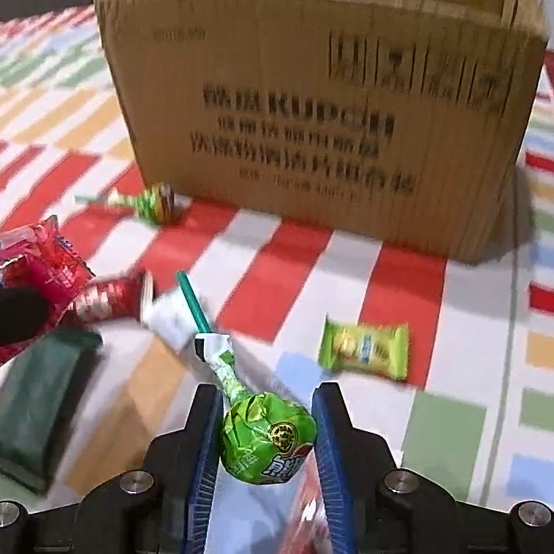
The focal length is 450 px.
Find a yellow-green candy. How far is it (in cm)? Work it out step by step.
Position in the image: (362, 348)
Endpoints: (319, 346), (409, 354)
Size in the image = sqrt((409 - 319)^2 + (354 - 346)^2) = 90 px
Real size ≈ 4.4 cm
Depth = focal length * real size / size in the image = 450 * 4.4 / 90 = 22.0 cm
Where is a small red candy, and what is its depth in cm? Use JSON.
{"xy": [107, 294], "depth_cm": 23.3}
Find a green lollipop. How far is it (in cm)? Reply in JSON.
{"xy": [264, 440], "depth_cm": 10.2}
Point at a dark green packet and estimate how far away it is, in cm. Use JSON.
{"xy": [38, 407], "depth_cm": 19.7}
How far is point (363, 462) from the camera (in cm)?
8.4
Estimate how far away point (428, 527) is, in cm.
6.3
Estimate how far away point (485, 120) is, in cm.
17.3
